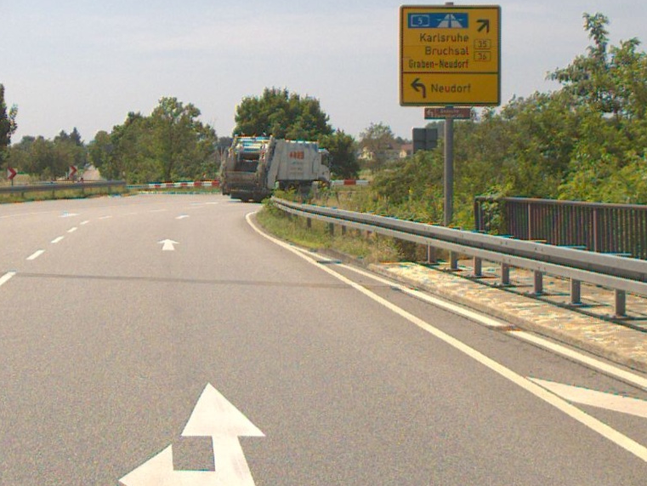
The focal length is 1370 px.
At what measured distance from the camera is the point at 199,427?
815 centimetres

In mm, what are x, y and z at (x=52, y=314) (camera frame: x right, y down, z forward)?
(-2823, 720, 14191)

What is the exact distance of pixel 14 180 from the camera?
6698cm

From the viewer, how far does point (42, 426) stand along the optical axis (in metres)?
8.02

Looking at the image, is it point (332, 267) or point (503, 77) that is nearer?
point (332, 267)

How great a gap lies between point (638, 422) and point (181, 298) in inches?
325

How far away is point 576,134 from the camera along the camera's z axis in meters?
32.4

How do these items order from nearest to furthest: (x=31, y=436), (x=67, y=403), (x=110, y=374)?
(x=31, y=436) → (x=67, y=403) → (x=110, y=374)

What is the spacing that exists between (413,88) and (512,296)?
8886 mm

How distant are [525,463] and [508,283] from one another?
34.7 ft

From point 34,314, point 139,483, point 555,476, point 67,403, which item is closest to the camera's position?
point 139,483

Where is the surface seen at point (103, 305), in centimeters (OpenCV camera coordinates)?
(-245, 67, 1523)

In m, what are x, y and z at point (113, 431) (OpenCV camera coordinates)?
(-1.21, 1.03, 7.91)

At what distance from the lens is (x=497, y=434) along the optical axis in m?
8.24

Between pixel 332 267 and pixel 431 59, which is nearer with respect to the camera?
pixel 332 267

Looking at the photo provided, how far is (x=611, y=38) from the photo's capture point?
32771mm

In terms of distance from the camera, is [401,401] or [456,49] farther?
[456,49]

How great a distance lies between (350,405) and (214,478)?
2399 mm

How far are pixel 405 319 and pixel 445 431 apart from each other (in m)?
6.23

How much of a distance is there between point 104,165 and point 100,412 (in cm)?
6775

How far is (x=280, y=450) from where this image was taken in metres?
7.53

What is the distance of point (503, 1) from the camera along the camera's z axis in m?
24.6

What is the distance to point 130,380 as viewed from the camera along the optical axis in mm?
9871
